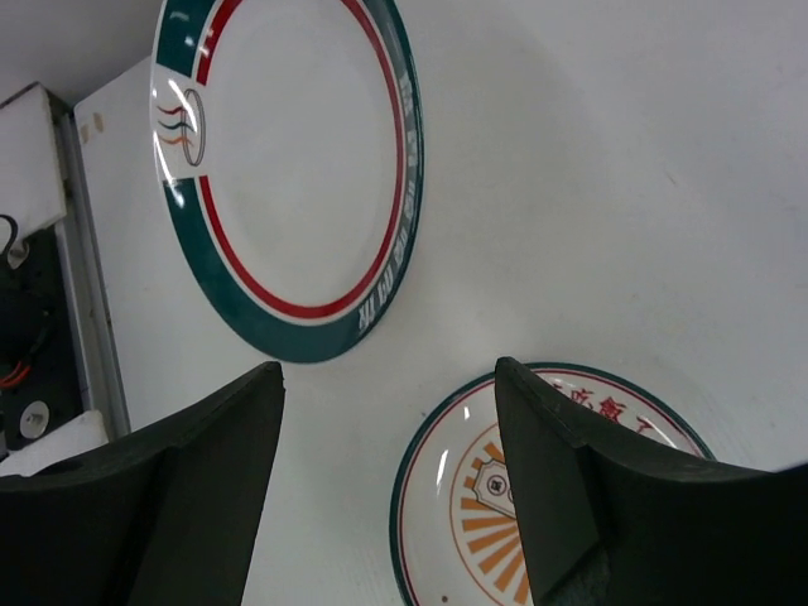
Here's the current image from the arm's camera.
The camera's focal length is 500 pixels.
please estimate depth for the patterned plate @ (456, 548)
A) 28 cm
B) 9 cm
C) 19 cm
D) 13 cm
A) 28 cm
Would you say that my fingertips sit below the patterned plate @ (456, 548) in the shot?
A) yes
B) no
B) no
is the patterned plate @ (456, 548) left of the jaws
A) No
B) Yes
A) No
